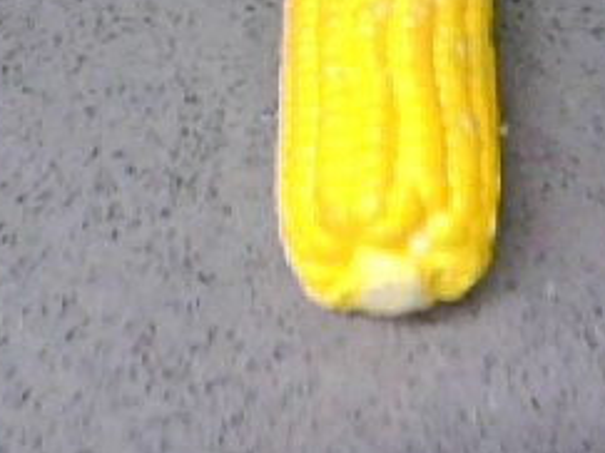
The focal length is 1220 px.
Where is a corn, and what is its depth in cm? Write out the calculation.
Position in the image: (387, 70)
Opposite edges: (285, 12), (491, 12)
Span in the image = 491 - 285 = 206 px
Actual span ~ 4.5 cm
Depth = focal length * actual span / span in the image = 1220 * 4.5 / 206 = 26.7 cm
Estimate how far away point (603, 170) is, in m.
0.30
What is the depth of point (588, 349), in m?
0.28
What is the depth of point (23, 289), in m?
0.28
